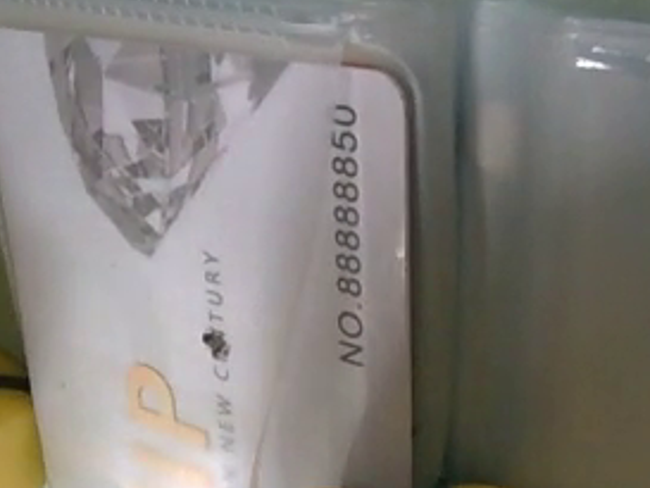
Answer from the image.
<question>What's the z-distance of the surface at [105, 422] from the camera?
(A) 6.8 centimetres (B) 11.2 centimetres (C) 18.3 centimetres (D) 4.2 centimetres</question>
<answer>(B) 11.2 centimetres</answer>
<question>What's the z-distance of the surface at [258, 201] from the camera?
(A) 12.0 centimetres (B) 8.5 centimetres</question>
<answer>(B) 8.5 centimetres</answer>
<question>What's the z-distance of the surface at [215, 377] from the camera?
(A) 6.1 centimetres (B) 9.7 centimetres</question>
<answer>(B) 9.7 centimetres</answer>
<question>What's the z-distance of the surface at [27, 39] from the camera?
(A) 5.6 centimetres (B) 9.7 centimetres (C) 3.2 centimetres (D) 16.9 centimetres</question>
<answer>(B) 9.7 centimetres</answer>
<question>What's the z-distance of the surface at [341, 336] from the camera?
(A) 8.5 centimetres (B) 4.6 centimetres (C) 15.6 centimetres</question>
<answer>(A) 8.5 centimetres</answer>
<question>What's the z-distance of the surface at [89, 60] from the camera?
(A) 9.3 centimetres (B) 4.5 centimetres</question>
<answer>(A) 9.3 centimetres</answer>
